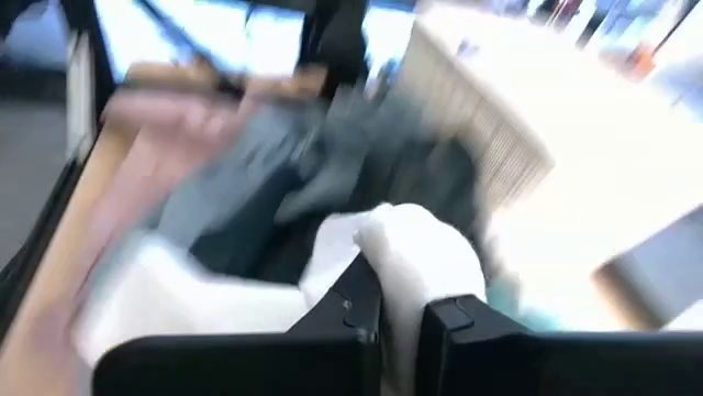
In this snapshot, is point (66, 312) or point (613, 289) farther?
point (613, 289)

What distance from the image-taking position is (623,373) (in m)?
0.037

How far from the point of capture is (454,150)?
1.226 ft

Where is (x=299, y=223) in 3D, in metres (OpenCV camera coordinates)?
(-0.053, 0.023, 0.333)

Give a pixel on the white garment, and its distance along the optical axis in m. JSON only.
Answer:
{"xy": [409, 255], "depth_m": 0.083}

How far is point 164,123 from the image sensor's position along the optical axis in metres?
0.489

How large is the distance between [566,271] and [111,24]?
728mm

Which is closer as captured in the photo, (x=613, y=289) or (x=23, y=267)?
(x=23, y=267)

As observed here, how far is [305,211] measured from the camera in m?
0.338

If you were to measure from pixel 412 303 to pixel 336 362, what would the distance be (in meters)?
0.041

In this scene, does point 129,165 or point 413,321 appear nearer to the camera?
point 413,321

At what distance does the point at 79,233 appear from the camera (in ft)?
1.306

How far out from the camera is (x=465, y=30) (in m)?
0.555

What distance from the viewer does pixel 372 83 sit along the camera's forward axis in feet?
1.920

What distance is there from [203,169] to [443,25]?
407 millimetres

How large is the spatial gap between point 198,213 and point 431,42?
36.7cm

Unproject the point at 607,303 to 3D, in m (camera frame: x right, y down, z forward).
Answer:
(0.362, 0.150, 0.506)

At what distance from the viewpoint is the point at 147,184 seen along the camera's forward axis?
0.442 m
